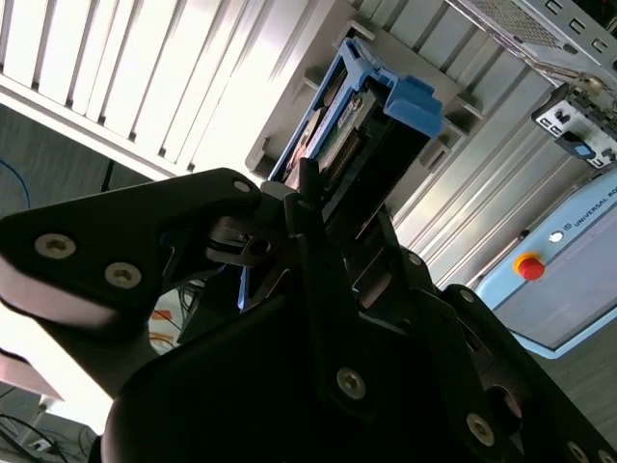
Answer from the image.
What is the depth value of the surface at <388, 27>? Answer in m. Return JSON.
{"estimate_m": 0.405}
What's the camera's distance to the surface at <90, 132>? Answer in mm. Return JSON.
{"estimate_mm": 477}
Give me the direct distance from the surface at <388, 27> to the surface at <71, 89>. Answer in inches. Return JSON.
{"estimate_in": 14.8}
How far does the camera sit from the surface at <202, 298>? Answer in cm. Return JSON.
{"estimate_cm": 128.6}
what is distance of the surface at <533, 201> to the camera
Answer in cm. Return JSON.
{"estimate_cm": 50.5}
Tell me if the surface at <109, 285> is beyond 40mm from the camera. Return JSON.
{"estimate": true}
